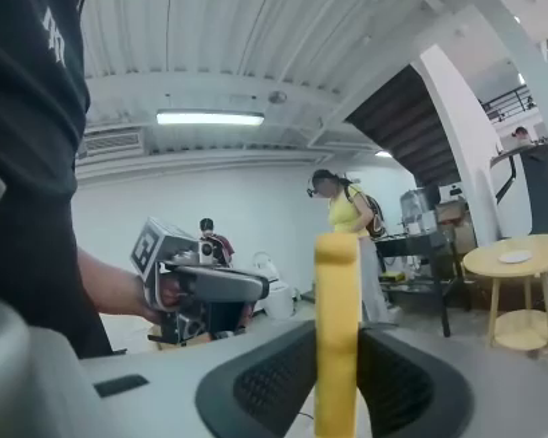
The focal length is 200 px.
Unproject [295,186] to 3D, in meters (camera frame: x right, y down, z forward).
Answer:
(0.392, -0.613, 3.835)

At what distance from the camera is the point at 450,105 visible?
1345mm

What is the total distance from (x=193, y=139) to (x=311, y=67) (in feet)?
6.635

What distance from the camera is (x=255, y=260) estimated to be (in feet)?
10.908

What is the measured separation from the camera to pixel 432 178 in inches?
116.94

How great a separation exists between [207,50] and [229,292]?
2.203 meters

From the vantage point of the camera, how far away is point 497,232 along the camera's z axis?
1207 mm

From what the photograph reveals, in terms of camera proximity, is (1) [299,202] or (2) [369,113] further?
(1) [299,202]

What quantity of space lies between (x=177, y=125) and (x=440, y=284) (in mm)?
3411

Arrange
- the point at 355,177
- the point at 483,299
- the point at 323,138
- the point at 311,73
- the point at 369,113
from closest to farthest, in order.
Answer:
the point at 483,299, the point at 311,73, the point at 369,113, the point at 323,138, the point at 355,177

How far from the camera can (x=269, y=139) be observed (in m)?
3.542

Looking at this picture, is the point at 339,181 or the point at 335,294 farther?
the point at 339,181

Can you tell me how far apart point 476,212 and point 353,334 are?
6.487ft

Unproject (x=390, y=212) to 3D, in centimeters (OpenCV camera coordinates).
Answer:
(284.8, -17.9, 442.7)

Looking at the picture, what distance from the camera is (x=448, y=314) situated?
49.41 inches

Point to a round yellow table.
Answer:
(535, 272)

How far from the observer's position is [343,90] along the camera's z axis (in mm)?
2276

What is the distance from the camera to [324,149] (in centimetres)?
366.4
